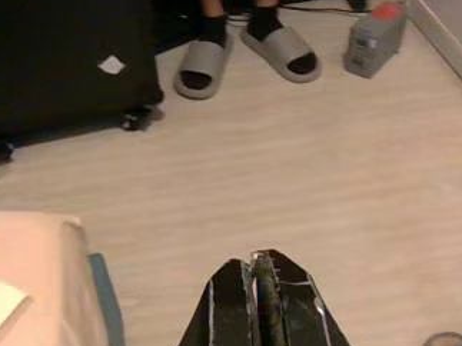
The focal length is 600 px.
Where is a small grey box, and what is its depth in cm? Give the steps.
Position in the image: (375, 39)
Opposite edges: (367, 76), (383, 3)
Apparent size = sqrt((383 - 367)**2 + (76 - 3)**2) = 75 px
Physical size ~ 17.8 cm
Depth = focal length * physical size / apparent size = 600 * 17.8 / 75 = 142.4 cm
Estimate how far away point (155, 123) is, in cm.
138.1
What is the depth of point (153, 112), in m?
1.41
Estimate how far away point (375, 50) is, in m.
1.40
